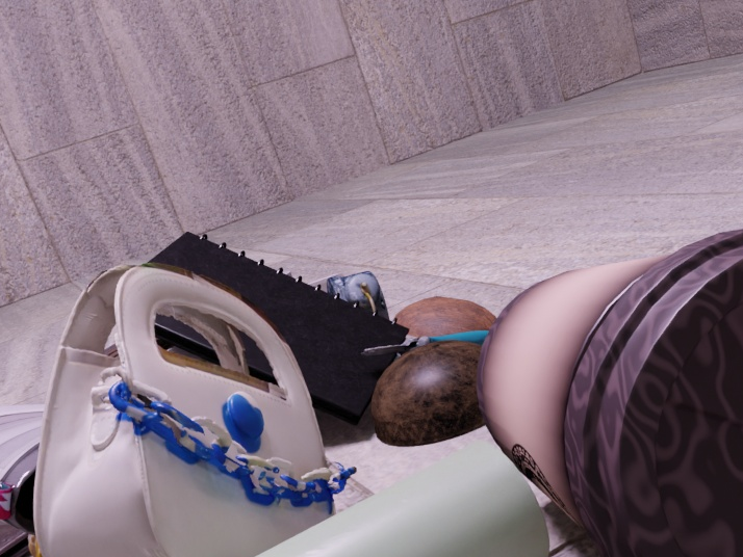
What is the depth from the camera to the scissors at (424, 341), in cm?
85.6
